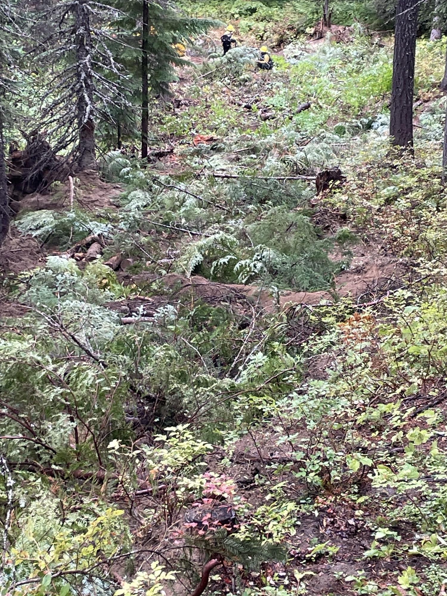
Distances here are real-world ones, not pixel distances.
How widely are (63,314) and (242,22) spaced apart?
26.3 m

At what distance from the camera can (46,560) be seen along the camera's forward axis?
8.19ft

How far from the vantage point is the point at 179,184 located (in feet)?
40.7

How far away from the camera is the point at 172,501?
3.49 meters

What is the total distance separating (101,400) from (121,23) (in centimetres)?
1279

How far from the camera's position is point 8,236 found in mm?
10102

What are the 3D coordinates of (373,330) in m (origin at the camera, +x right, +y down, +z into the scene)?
(1.50, 0.32, 5.29)

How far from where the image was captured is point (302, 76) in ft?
68.6

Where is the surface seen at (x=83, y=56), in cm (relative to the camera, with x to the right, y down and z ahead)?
(-315, -543, 1190)

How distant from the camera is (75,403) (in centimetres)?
396

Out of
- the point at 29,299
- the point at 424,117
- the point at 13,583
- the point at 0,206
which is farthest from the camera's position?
the point at 424,117

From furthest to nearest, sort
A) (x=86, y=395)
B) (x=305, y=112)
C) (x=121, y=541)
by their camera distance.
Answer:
(x=305, y=112) → (x=86, y=395) → (x=121, y=541)

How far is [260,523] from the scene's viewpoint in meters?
3.18

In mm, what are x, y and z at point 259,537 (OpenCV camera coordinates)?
(213, 1419, 3131)

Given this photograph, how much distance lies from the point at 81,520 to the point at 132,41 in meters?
13.4

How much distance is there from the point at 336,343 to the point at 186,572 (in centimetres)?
303

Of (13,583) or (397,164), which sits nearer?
(13,583)

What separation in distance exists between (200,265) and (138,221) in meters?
2.56

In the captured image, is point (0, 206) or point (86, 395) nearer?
point (86, 395)

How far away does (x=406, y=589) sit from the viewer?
2.56m

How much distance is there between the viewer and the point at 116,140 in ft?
51.8

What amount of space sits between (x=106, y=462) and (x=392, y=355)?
8.48ft

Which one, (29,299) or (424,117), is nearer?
(29,299)
